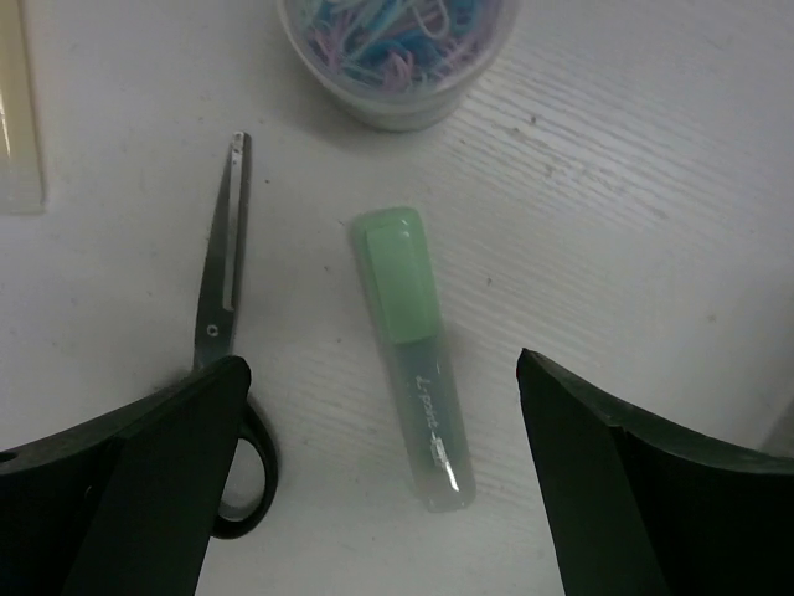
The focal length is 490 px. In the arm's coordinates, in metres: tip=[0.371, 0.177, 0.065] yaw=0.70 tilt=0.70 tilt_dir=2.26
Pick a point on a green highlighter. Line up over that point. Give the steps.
Green highlighter: at (410, 360)
Going straight down, the gripper lands at: (384, 343)
Gap right in the picture ≈ 0.010 m
Gap up in the picture ≈ -0.007 m
Picture right, in the arm's axes = (cos(yaw), sin(yaw)) = (cos(0.70), sin(0.70)) = (0.765, 0.644)
Picture up, in the arm's axes = (-sin(yaw), cos(yaw)) = (-0.644, 0.765)
Move = gap right · picture right + gap up · picture up = 0.010 · (0.765, 0.644) + (-0.007) · (-0.644, 0.765) = (0.012, 0.001) m
Target = tip + move = (0.371, 0.177) + (0.012, 0.001) = (0.383, 0.178) m
Distance to move = √(0.012² + 0.001²) = 0.012 m
Lined up to begin with (within 0.02 m)? 0.012 < 0.02, so yes
